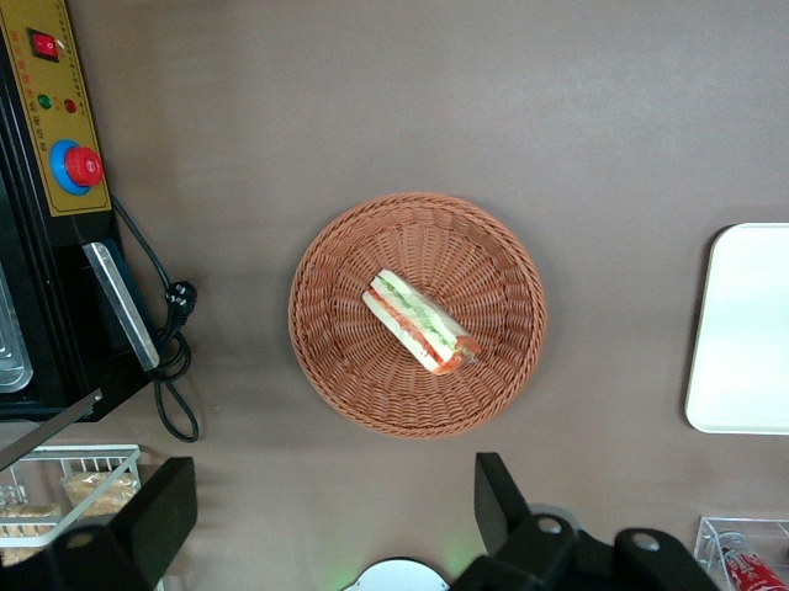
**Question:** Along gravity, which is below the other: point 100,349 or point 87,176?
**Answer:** Point 87,176.

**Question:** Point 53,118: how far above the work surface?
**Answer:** 7.6cm.

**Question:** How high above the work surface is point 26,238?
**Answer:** 14.9cm.

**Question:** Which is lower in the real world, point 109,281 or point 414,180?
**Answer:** Point 414,180.

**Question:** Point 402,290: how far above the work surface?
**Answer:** 5.9cm.

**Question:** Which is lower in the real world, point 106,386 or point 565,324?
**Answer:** Point 565,324.

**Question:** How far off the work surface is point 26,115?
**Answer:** 11.5cm.

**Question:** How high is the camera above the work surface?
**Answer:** 57.8cm.

